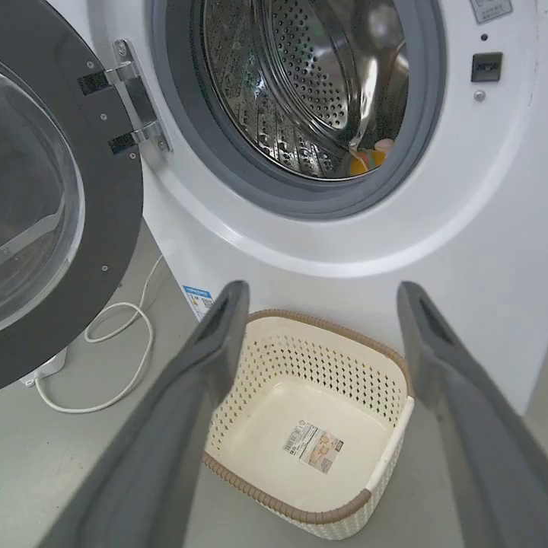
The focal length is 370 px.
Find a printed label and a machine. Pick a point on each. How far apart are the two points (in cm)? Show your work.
Printed label: pixel (312, 444), depth: about 57.0 cm
Machine: pixel (434, 124), depth: about 34.7 cm
Difference across the image: about 41.8 cm
Depth difference = 57.0 - 34.7 = 22.3 cm
Distance = sqrt(difference across the image^2 + depth difference^2) = sqrt(41.8^2 + 22.3^2) = 47.4 cm
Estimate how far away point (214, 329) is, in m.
0.094
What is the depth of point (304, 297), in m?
0.565
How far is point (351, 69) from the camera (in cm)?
71.7
